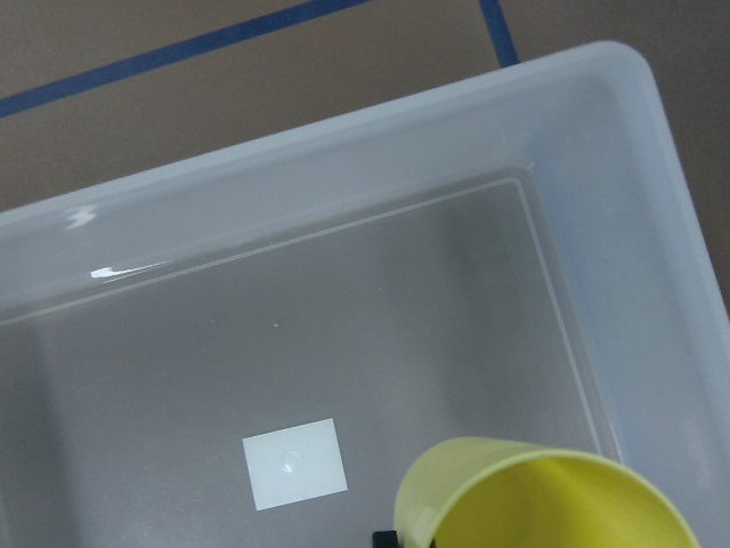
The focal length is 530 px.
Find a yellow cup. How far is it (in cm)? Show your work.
Pixel: (548, 496)
Opposite edges: (398, 492), (660, 492)
Span in pixels = 660 − 398 = 262 px
Real span ≈ 9.5 cm
Depth = focal length × real span / span in pixels = 530 × 9.5 / 262 = 19.2 cm
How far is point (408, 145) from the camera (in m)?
0.204
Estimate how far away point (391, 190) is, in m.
0.265
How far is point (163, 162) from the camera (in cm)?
27.2
